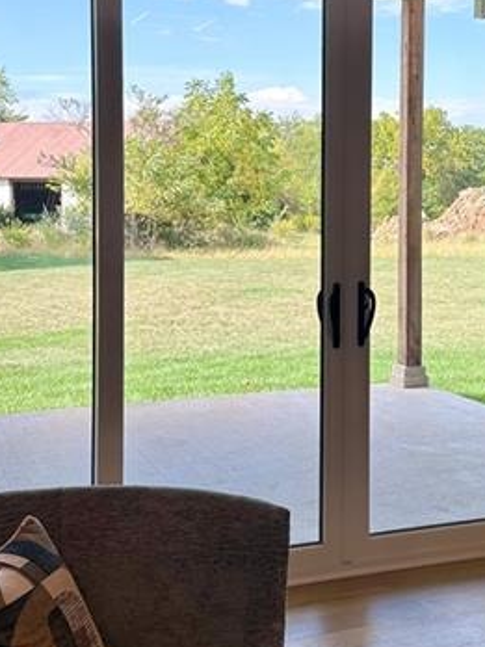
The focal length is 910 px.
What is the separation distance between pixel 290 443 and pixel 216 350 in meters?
0.46

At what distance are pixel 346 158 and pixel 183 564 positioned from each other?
6.33 ft

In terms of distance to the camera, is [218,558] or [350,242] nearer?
[218,558]

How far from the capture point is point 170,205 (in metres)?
3.24

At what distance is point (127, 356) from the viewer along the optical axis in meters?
3.24

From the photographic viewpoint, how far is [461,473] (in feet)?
12.2

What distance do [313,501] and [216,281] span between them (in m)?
0.90

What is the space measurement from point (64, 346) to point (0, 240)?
41cm

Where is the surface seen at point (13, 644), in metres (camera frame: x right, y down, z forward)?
(-0.35, 0.50, 1.53)

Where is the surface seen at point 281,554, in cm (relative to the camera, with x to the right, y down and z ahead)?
(8, 44, 179)

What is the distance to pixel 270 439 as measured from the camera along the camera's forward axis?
3461 millimetres

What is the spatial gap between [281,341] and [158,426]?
535 millimetres

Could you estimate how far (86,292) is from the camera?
3180 mm

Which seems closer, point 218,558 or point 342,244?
point 218,558

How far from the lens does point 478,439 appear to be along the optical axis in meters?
3.70

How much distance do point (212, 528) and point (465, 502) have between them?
2.15 metres

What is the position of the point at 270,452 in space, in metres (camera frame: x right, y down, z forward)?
(0.11, 0.48, 3.47)

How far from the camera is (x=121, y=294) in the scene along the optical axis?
3164 millimetres

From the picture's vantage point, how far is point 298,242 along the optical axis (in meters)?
3.35

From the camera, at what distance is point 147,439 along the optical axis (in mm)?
3345

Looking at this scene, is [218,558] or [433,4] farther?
[433,4]
